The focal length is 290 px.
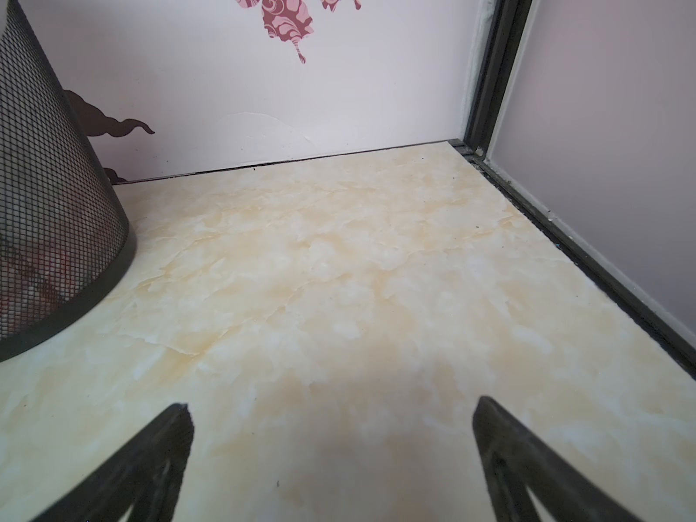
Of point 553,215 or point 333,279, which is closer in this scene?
point 333,279

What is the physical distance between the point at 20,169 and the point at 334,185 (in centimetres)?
27.9

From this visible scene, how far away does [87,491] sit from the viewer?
0.195ft

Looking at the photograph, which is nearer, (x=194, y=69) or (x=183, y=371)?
(x=183, y=371)

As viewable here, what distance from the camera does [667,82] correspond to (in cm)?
25.8

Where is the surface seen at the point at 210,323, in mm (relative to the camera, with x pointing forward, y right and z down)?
(229, -111, 46)

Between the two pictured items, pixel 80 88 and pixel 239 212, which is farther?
pixel 80 88

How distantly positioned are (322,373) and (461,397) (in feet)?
0.294

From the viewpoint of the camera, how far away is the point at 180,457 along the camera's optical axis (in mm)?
89

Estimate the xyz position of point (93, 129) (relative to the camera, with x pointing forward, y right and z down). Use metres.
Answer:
(0.386, -0.361, -0.173)

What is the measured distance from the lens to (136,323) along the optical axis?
0.229 m

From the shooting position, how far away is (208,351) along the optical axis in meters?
0.214

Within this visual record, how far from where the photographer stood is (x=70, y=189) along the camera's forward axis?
0.687 ft

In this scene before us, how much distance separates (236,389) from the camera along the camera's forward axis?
7.63 inches

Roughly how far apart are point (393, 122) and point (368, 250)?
0.866ft

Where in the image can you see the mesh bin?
(14, 203)

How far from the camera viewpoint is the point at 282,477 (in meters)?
0.162

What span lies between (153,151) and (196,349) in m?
0.343
